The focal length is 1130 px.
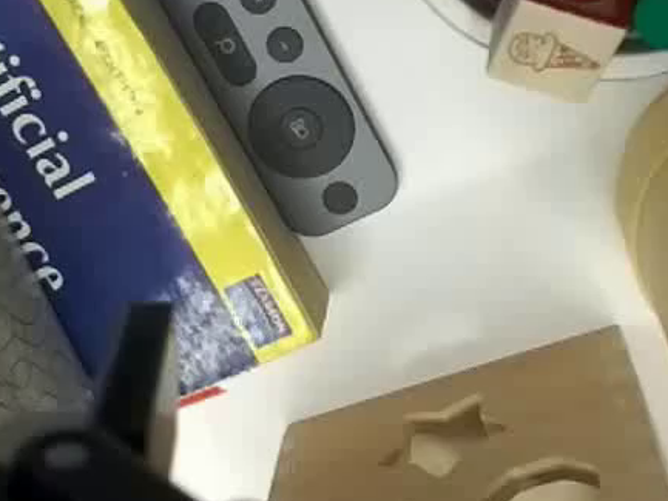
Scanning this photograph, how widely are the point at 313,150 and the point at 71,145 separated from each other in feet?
0.289

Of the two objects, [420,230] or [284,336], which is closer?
[284,336]

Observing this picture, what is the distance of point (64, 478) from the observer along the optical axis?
110 millimetres

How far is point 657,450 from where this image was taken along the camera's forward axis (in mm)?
364

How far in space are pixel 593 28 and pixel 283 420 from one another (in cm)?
22.9

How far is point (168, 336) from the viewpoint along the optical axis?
0.484ft

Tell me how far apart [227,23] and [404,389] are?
16.2cm

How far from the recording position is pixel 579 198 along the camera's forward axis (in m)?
0.418

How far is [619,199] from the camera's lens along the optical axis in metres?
0.407

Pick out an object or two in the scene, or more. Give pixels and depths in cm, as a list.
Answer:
- grey remote (264, 43): 39.9 cm
- blue book (25, 107): 37.7 cm

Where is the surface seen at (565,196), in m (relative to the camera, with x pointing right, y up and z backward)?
(0.084, 0.020, -0.419)

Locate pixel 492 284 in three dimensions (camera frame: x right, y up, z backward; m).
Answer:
(0.060, -0.013, -0.436)

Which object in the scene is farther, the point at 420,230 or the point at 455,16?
the point at 420,230

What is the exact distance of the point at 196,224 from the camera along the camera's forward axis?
388mm

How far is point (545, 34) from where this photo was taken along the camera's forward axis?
0.308 metres

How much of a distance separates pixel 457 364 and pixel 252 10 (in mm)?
162

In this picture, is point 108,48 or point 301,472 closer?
point 108,48

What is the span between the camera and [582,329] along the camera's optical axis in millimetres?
441
